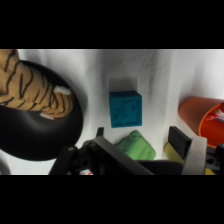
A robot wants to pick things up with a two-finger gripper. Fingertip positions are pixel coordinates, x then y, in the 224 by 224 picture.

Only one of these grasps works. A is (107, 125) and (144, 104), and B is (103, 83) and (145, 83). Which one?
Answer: A

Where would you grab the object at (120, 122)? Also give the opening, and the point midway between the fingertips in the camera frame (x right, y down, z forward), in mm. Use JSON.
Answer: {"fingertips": [[104, 108], [144, 106]], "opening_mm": 77, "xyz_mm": [23, -12, 237]}

